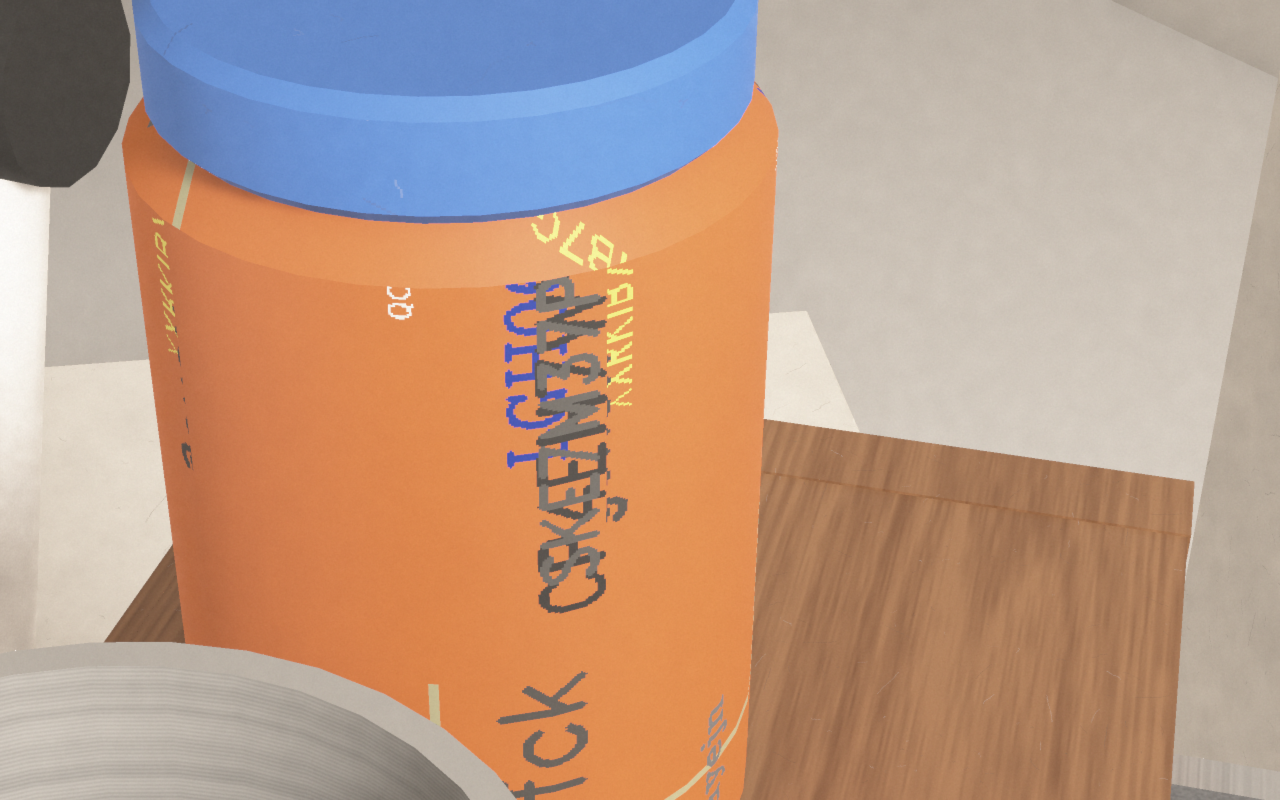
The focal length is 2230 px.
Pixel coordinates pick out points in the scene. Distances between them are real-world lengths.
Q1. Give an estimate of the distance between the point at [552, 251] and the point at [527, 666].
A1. 56 mm

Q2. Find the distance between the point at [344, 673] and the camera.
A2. 269 mm

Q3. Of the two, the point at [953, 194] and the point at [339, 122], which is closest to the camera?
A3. the point at [339, 122]

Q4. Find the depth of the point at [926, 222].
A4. 3263 mm

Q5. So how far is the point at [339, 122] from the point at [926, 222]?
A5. 3074 mm

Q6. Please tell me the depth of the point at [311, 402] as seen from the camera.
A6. 248 mm

